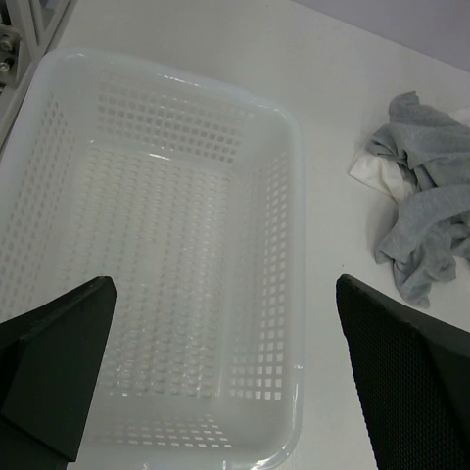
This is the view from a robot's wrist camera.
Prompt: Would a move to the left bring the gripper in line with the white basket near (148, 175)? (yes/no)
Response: yes

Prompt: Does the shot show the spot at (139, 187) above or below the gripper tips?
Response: In the shot, the spot at (139, 187) is above the gripper tips.

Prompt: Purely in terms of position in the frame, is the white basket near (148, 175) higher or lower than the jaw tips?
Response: In the frame, the white basket near (148, 175) appears higher than the jaw tips.

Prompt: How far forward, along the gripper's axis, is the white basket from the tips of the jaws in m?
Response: The axial distance from the jaws to the white basket is 0.259 m.

